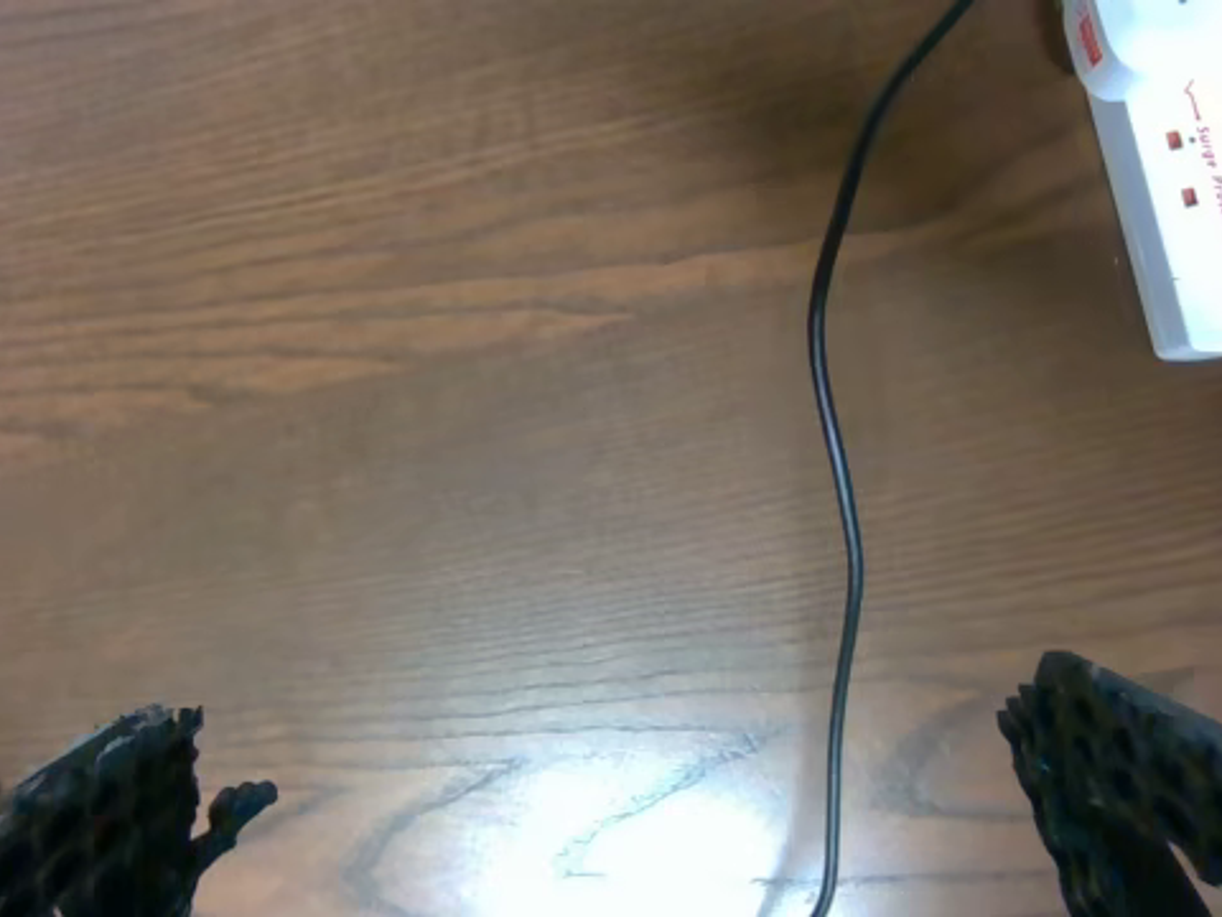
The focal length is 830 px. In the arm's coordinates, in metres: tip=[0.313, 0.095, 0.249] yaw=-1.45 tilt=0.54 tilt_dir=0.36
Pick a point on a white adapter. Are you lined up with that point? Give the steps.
White adapter: pixel (1185, 62)
Going straight down, the gripper lands at: (663, 598)
Gap right in the picture ≈ 0.182 m
Gap up in the picture ≈ 0.190 m
Picture right, in the arm's axes = (cos(yaw), sin(yaw)) = (cos(-1.45), sin(-1.45)) = (0.121, -0.993)
Picture up, in the arm's axes = (-sin(yaw), cos(yaw)) = (0.993, 0.121)
Move = gap right × picture right + gap up × picture up = 0.182 × (0.121, -0.993) + 0.190 × (0.993, 0.121) = (0.211, -0.158) m
Goal = tip + move = (0.313, 0.095) + (0.211, -0.158) = (0.524, -0.063) m
Distance to move = √(0.211² + (-0.158)²) = 0.264 m
Lined up (within 0.02 m)? 0.264 ≥ 0.02, so no
